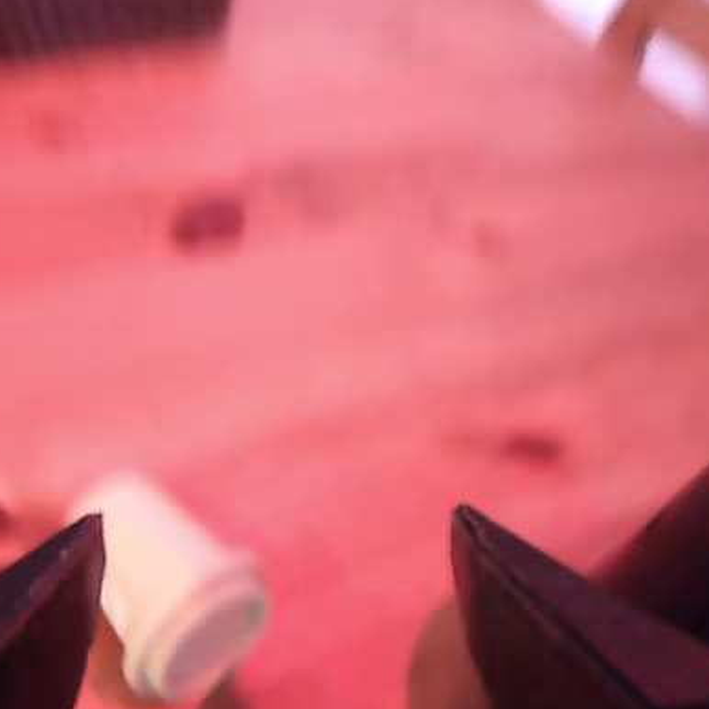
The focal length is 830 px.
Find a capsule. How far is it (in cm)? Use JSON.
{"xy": [171, 592], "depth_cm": 15.7}
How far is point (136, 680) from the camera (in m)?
0.16
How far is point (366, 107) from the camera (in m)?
0.34
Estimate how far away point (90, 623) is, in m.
0.12
